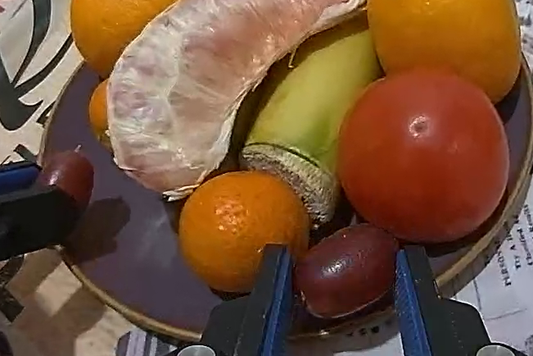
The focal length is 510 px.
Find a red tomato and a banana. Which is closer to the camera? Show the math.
Red tomato: pixel (424, 146), depth ~ 12.9 cm
Banana: pixel (305, 94), depth ~ 16.0 cm
Comparison: 12.9 < 16.0
Answer: red tomato
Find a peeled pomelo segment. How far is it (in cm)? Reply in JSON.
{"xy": [178, 87], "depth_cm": 14.6}
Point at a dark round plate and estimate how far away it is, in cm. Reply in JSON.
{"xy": [124, 253], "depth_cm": 15.7}
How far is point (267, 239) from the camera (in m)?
0.133
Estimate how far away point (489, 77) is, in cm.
15.5
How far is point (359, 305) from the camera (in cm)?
12.3
